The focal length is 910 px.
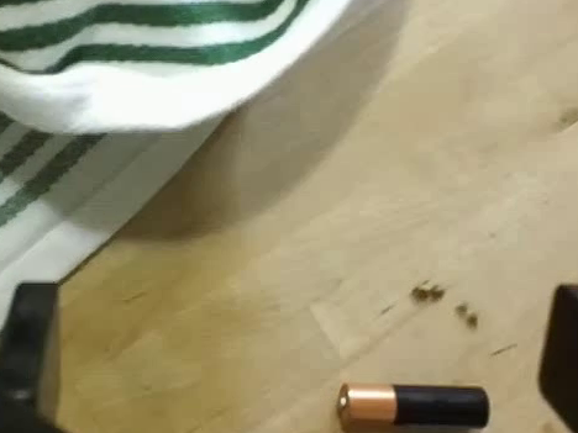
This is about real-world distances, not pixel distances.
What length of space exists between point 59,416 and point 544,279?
17.4cm

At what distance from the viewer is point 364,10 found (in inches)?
12.39

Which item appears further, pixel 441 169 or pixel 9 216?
pixel 441 169

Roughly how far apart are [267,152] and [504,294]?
0.097 m

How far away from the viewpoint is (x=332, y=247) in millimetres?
318

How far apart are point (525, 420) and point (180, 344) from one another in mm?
125

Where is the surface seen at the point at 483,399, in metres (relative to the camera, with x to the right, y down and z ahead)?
(0.062, 0.060, 0.313)

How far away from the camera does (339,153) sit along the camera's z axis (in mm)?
316

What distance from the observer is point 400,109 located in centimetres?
32.0

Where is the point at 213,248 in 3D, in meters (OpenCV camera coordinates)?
(-0.026, 0.011, 0.308)

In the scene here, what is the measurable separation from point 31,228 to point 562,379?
0.597 feet

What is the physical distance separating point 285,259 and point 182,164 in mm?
49

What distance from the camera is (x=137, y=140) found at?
295 millimetres

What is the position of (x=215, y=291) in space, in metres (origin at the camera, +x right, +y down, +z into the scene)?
(-0.025, 0.026, 0.309)

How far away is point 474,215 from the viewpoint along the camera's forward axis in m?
0.328

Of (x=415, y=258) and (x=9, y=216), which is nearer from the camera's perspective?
(x=9, y=216)

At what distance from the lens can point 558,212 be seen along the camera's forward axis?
335 mm

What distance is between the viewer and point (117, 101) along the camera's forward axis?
9.49 inches

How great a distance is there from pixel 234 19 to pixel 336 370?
5.04 inches

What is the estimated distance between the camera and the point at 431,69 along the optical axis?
321 mm
